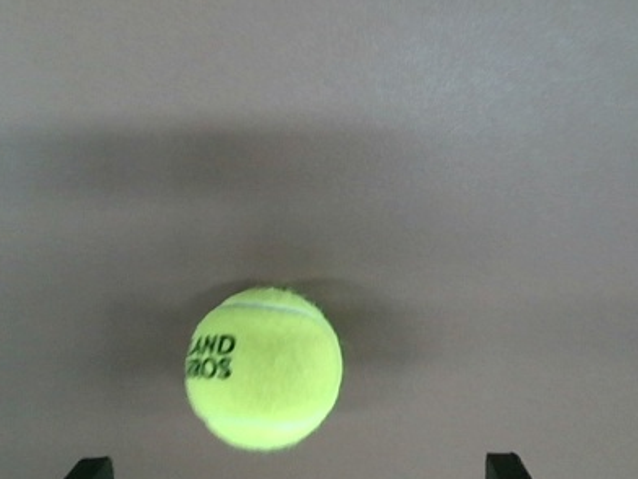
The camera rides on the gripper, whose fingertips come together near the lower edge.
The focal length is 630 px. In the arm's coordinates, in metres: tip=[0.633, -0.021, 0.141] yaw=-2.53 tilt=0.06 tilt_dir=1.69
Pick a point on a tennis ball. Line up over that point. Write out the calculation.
Tennis ball: pixel (264, 357)
Where the gripper would land: (321, 336)
Gap right in the picture ≈ -0.022 m
Gap up in the picture ≈ -0.004 m
Picture right, in the arm's axes = (cos(yaw), sin(yaw)) = (cos(-2.53), sin(-2.53)) = (-0.819, -0.574)
Picture up, in the arm's axes = (-sin(yaw), cos(yaw)) = (0.574, -0.819)
Move = gap right * picture right + gap up * picture up = -0.022 * (-0.819, -0.574) + (-0.004) * (0.574, -0.819) = (0.016, 0.016) m
Target = tip + move = (0.633, -0.021) + (0.016, 0.016) = (0.649, -0.005) m
Distance to move = sqrt(0.016^2 + 0.016^2) = 0.023 m
Lined up before moving (within 0.02 m)? 0.023 >= 0.02, so no
